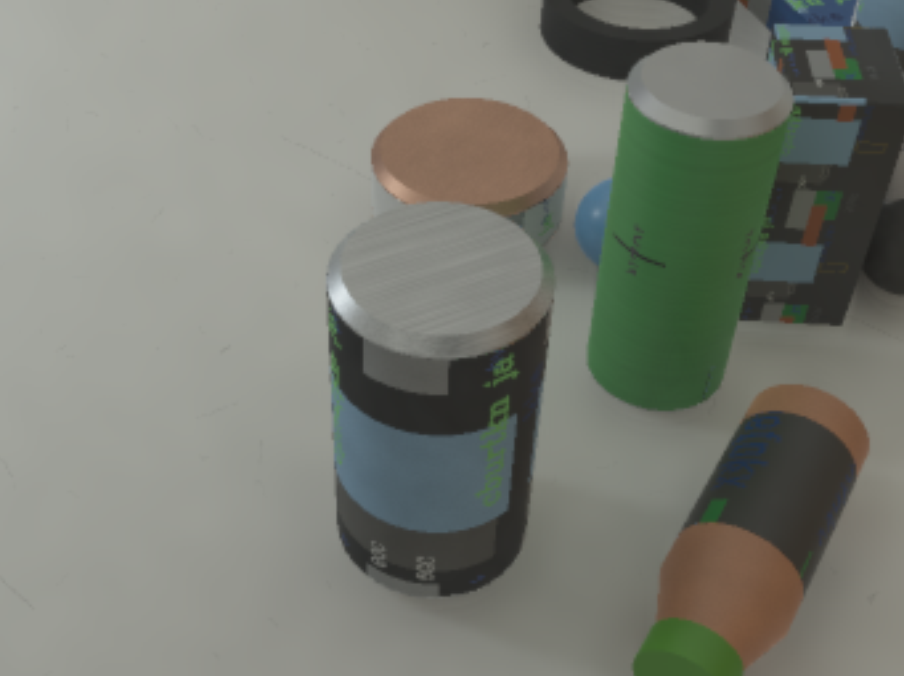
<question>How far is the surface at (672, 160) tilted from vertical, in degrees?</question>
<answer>0</answer>
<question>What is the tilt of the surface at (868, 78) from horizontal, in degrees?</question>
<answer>0</answer>
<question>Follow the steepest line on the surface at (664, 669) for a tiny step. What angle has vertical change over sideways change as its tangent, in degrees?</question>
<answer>90</answer>
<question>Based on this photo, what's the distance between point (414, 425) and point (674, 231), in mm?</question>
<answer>121</answer>
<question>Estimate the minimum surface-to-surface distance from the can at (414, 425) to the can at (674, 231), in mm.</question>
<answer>58</answer>
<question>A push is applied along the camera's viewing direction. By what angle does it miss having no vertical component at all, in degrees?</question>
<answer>44</answer>
